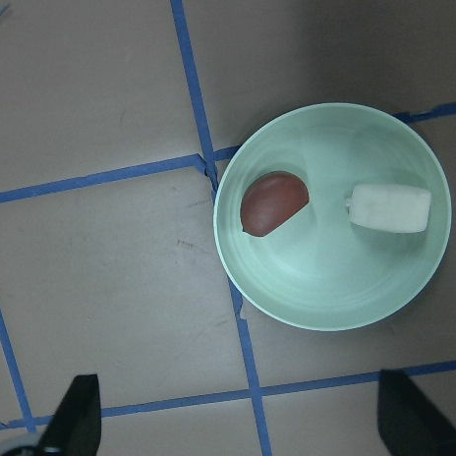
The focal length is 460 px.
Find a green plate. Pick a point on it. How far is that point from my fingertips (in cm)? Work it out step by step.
Where the fingertips would meet: at (235, 385), depth ≈ 16.0 cm
Green plate: at (322, 273), depth ≈ 42.2 cm
Forward = object depth - fingertip depth = 42.2 - 16.0 = 26.2 cm
Right of the fingertips ≈ 10.1 cm
Down from the fingertips ≈ -0.9 cm
Total distance = √(forward² + right² + down²) = √(26.2² + 10.1² + (-0.9)²) = 28.1 cm
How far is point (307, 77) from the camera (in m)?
0.395
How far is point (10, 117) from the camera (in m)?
0.422
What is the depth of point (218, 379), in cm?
45.8
